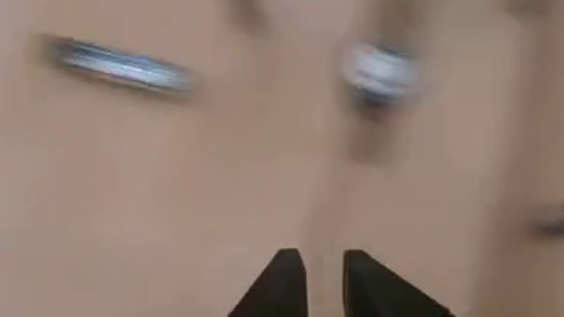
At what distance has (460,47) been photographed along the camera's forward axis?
15.7 cm

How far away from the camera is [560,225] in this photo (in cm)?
14.1

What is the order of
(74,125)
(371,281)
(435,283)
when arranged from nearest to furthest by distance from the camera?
(371,281) → (435,283) → (74,125)

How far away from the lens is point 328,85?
6.21 inches

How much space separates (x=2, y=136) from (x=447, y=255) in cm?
14.4

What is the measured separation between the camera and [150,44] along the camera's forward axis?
166 millimetres

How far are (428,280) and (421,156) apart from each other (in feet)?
0.118

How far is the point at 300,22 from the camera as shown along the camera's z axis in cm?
16.3

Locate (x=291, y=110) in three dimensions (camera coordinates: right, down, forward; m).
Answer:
(0.003, -0.015, 0.157)

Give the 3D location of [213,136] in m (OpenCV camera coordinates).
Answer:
(-0.021, -0.007, 0.157)

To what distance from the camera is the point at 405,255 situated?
0.472 feet

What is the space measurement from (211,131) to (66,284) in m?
0.064

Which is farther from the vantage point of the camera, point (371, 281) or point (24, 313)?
point (24, 313)

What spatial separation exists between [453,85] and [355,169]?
39mm

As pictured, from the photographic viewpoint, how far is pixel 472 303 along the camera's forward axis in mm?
139

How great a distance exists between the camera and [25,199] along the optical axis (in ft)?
0.518

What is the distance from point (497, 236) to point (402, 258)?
0.028 m

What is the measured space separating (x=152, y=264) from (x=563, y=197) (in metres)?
0.121

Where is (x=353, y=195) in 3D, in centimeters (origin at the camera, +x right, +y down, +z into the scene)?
(2.1, 1.1, 14.9)

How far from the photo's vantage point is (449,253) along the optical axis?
143 mm

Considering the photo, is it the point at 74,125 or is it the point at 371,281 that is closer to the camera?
the point at 371,281

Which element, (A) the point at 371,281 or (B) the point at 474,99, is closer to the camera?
(A) the point at 371,281

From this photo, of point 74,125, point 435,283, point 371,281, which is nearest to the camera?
point 371,281
